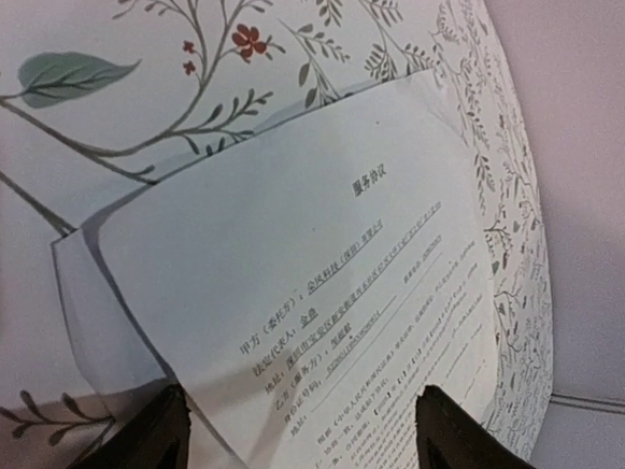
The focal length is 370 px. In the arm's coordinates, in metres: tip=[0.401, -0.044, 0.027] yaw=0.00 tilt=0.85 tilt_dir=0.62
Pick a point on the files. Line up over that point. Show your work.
Files: pixel (315, 289)
Where the gripper would land: (248, 379)
Offset right in the image ≈ 0.030 m
Offset up in the image ≈ 0.027 m
Image right, in the arm's axes = (cos(yaw), sin(yaw)) = (cos(0.00), sin(0.00)) = (1.000, 0.000)
Image up, in the arm's axes = (-sin(yaw), cos(yaw)) = (0.000, 1.000)
Move = offset right × image right + offset up × image up = 0.030 × (1.000, 0.000) + 0.027 × (0.000, 1.000) = (0.030, 0.027) m
Target = tip + move = (0.401, -0.044) + (0.030, 0.027) = (0.431, -0.017) m
Length of the move = √(0.030² + 0.027²) = 0.040 m
Lined up before the move (within 0.02 m)? 0.040 ≥ 0.02, so no
